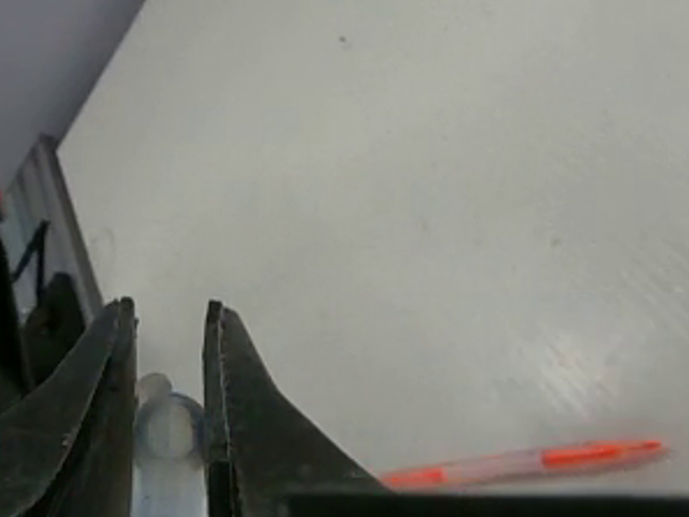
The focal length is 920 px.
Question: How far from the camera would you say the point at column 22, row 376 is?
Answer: 28.6cm.

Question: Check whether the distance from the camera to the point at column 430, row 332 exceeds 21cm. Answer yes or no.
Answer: Yes.

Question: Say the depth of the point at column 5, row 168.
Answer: 87.2cm.

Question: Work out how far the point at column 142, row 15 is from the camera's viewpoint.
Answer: 78.4cm.

